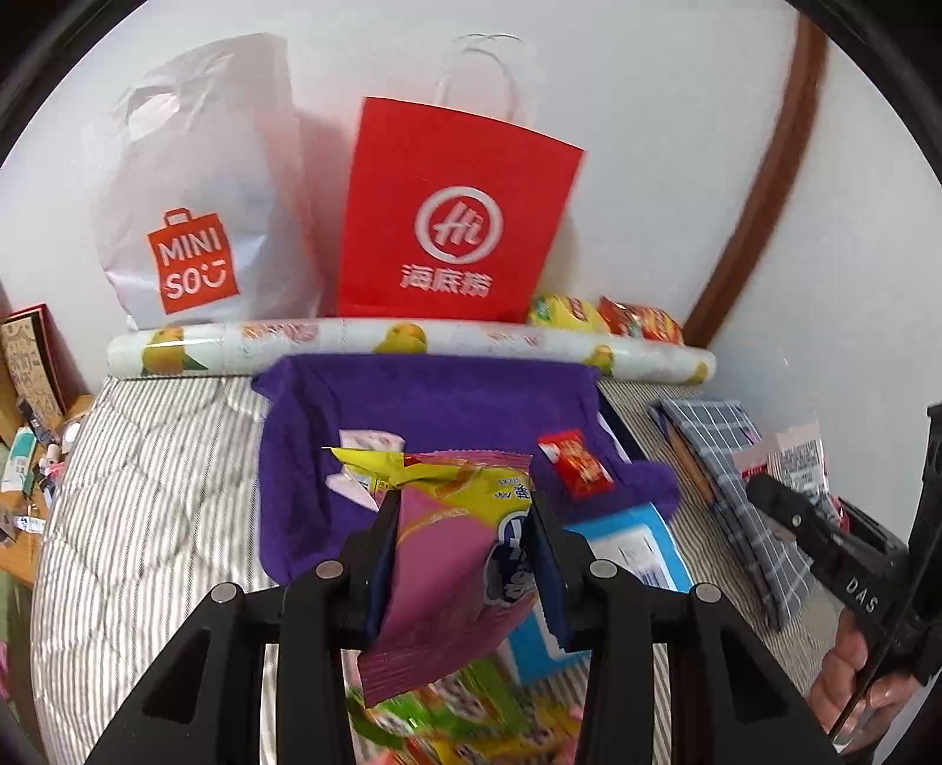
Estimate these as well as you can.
Q: Am I right that the small red wrapper is wider than 8 cm? Return a boolean.
A: False
Q: Nearer to camera: the blue box, or the purple towel?
A: The blue box
Q: between the fruit-print roll and the pink-and-yellow snack bag at (447,559) which is further from camera
A: The fruit-print roll
